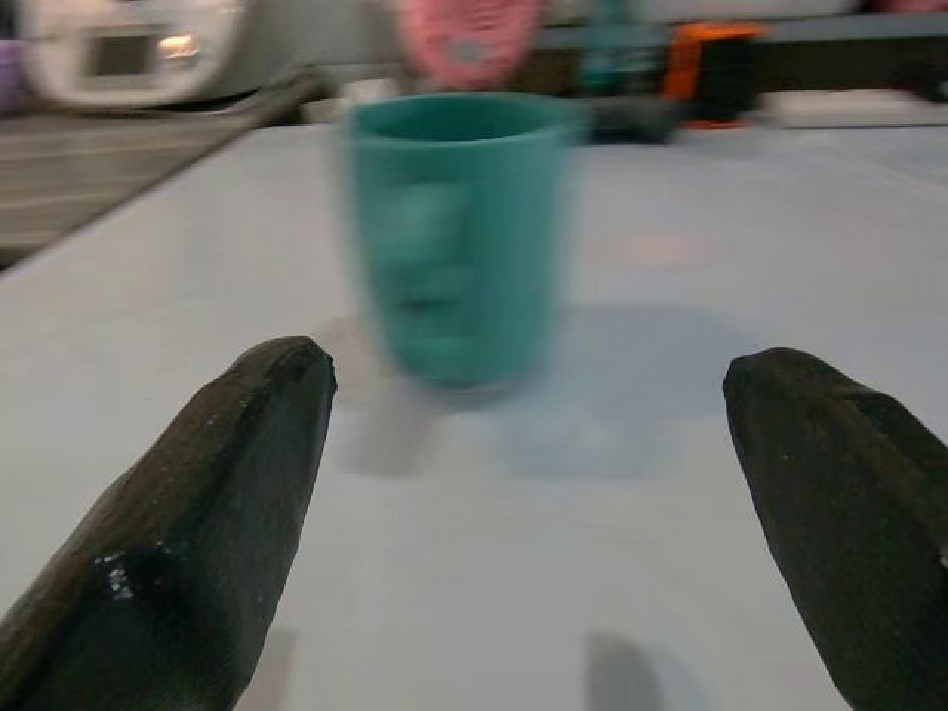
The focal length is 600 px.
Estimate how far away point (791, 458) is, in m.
0.082
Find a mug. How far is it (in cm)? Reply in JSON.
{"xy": [456, 234], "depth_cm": 17.4}
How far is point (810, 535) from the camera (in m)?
0.077
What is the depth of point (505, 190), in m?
0.173
